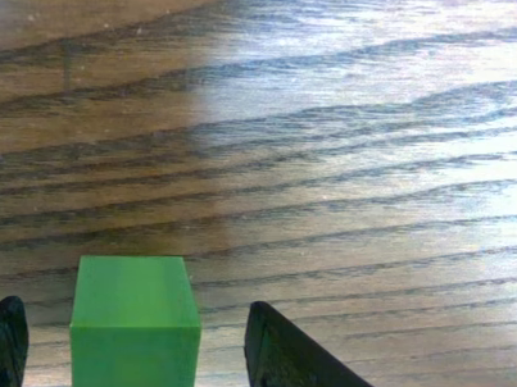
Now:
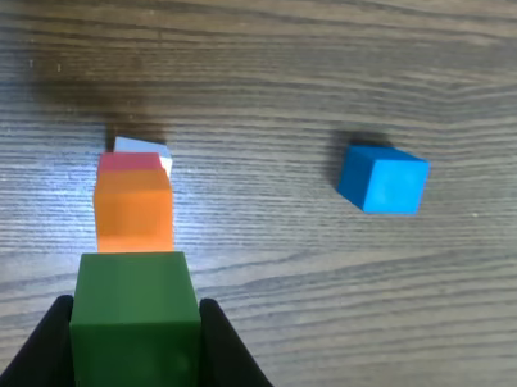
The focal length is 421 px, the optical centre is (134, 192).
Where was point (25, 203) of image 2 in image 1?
out of view
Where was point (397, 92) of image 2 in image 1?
out of view
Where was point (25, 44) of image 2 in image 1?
out of view
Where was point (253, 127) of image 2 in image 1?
out of view
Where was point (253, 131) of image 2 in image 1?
out of view
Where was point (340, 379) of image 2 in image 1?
out of view
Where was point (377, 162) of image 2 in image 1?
out of view
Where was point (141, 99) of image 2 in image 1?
out of view
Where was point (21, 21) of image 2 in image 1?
out of view
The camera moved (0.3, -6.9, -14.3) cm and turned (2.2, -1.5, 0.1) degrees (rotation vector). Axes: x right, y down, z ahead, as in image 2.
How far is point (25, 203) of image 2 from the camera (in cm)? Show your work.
Match in image 1: out of view, so can't triangulate
Depth ~ 21.9 cm
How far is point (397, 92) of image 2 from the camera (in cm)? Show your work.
Match in image 1: out of view, so can't triangulate
Depth ~ 20.4 cm
